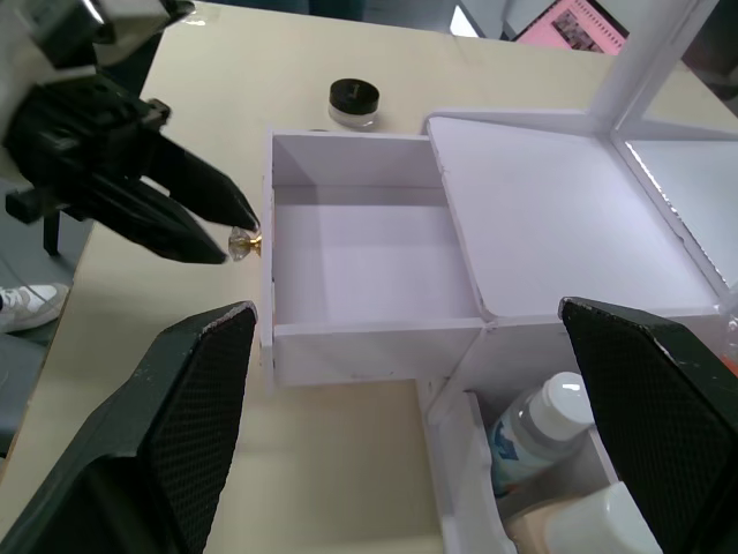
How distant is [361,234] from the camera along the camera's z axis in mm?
278

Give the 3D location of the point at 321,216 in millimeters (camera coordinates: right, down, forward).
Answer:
(-32, -35, 283)

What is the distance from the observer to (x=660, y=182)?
0.27m

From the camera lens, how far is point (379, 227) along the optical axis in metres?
0.28

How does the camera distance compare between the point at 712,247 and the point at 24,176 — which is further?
the point at 712,247

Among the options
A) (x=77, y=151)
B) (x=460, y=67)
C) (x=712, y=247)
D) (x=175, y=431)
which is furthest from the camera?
(x=460, y=67)

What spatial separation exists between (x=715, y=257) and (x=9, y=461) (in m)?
0.39

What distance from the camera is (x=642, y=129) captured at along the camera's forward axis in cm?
31.5

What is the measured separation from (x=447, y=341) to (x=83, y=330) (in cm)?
24.0

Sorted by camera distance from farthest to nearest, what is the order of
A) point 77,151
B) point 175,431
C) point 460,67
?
point 460,67, point 77,151, point 175,431

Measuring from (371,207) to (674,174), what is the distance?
18.8 centimetres

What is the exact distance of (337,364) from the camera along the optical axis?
20.4 centimetres

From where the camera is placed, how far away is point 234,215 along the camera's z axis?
0.25 metres

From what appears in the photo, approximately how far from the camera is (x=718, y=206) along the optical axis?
0.26 meters

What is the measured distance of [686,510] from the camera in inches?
2.52

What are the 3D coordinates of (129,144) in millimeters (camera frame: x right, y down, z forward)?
(-119, -62, 219)

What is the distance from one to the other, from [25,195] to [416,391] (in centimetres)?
23.7

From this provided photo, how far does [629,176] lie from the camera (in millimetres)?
283

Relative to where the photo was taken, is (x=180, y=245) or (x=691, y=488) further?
(x=180, y=245)

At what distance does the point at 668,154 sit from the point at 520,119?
99 millimetres

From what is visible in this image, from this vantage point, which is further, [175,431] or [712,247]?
[712,247]

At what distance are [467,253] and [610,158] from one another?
0.15m

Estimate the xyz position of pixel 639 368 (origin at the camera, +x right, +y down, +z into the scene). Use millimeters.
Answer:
(44, 16, 75)
